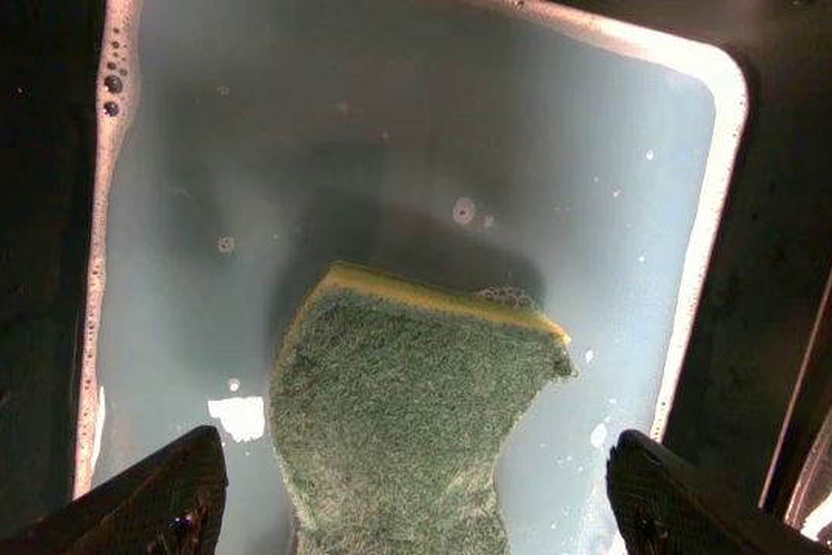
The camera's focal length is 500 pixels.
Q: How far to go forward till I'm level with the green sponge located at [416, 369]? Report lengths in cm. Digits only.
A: 2.9
